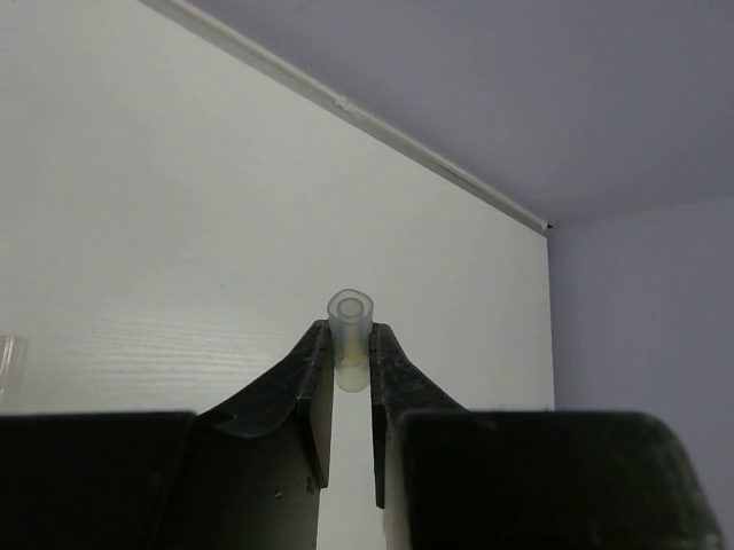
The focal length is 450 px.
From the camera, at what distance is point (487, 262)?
670 mm

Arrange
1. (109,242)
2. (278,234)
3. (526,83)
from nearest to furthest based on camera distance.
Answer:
1. (109,242)
2. (278,234)
3. (526,83)

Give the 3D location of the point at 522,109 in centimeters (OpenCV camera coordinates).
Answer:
(17.2, -19.5, 50.5)

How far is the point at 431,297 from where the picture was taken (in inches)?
21.94

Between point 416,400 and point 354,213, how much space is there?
409mm

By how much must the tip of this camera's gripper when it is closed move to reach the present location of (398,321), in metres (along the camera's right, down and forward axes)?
(0.038, 0.029, 0.359)

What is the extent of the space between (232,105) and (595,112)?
1.290ft

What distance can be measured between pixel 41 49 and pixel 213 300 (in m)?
0.199

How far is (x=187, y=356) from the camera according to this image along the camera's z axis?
33.1cm

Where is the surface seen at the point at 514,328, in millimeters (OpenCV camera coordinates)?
(226, 73, 702)

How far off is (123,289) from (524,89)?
1.393ft

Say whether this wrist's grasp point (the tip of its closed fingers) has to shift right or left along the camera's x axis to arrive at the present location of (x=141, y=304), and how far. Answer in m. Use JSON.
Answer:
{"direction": "left", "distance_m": 0.154}

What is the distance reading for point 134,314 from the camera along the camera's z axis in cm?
30.9

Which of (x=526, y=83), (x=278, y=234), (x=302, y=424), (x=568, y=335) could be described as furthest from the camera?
(x=568, y=335)

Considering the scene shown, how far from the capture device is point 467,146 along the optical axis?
593 mm

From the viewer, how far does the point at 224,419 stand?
69mm

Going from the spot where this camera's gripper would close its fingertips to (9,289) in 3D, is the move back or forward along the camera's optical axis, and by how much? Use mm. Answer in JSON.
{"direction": "forward", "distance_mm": 111}

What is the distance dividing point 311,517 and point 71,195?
0.958 ft

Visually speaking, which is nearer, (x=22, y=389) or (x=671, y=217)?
(x=22, y=389)

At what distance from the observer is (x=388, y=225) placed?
1.696ft

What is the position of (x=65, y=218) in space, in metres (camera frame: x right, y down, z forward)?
(-0.196, -0.041, 0.286)

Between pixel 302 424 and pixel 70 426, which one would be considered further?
pixel 302 424

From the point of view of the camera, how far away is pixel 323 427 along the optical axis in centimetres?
10.8

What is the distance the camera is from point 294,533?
0.076 meters

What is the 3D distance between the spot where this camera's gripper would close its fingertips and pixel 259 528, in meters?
0.092

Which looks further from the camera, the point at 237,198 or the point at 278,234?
the point at 278,234

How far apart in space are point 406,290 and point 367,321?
0.399 m
